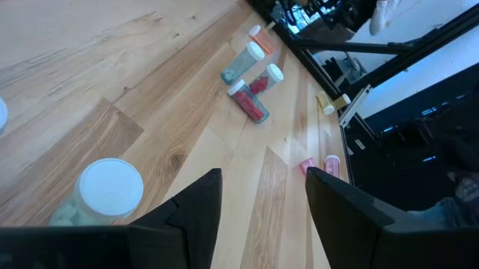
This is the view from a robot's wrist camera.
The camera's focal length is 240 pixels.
Must the end effector translate rightward to align with the small pink bottle located at (331, 160)? Write 1 for yes and 0 for no. 1
Distance from the jaw tips to the small pink bottle located at (331, 160) along the approach axis? (in cm) Answer in a sentence. That'd be 29.8 cm.
Going by the picture from the wrist, should the gripper shift up or shift down to point at the white cap located at (255, 51)? Answer in a sentence. Nudge it up.
find the forward offset of the white cap located at (255, 51) from the fingertips along the tool axis
(in cm) Tell me briefly. Around 22.8 cm to go.
